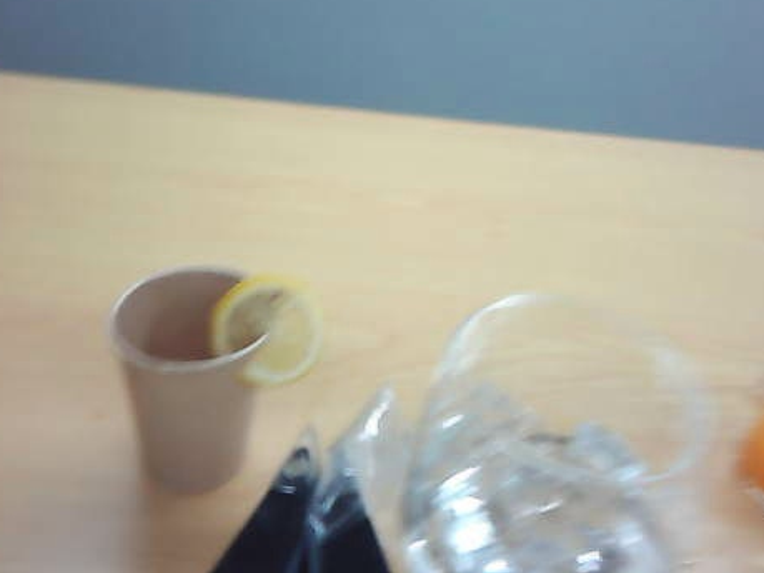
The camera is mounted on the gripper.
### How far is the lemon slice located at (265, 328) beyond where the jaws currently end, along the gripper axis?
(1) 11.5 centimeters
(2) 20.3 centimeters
2

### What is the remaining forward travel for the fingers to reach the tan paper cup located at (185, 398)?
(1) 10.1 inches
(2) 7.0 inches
2

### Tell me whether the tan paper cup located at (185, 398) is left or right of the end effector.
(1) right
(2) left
2

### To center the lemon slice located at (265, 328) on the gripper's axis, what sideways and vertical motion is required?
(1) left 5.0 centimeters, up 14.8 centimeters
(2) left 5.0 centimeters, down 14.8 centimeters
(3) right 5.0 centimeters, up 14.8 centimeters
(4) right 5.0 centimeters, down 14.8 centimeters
2

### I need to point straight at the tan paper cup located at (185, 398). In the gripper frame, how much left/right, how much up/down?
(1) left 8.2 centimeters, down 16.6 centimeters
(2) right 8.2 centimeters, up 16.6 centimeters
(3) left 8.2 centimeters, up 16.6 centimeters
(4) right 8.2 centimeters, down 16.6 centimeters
1

